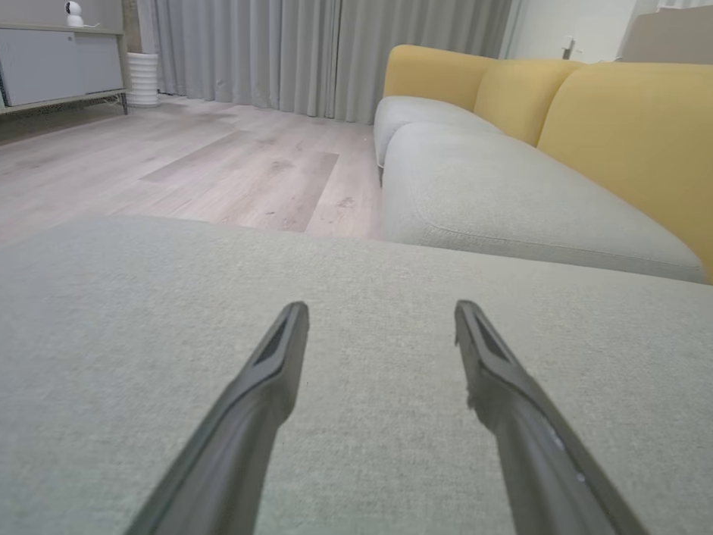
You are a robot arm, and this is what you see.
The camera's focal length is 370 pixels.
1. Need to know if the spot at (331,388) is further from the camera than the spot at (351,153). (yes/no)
No
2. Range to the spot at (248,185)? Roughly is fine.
1.6 m
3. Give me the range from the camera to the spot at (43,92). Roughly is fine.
1.9 m
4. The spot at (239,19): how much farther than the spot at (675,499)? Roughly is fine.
3.1 m
